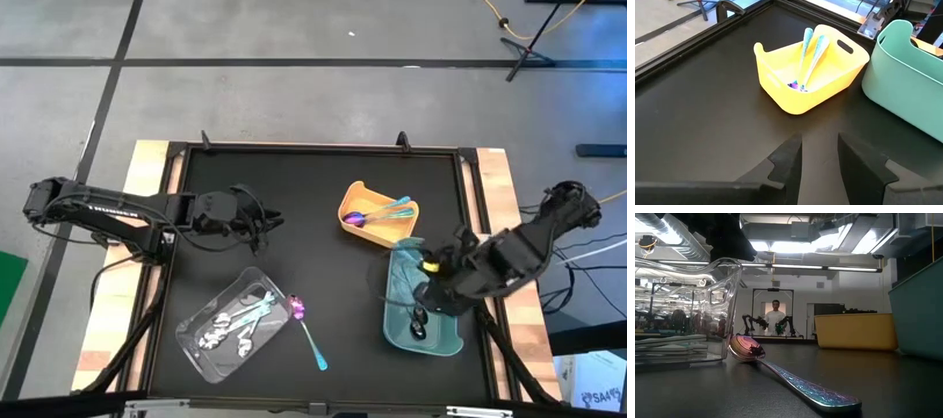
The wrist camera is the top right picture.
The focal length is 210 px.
How much reach is still needed along the approach axis to get level with the yellow tray near 779,83? Round it. Reply in plain English.
Answer:
21 cm more.
gripper has to go left to reach the yellow tray near 779,83? True or false?
Answer:
true
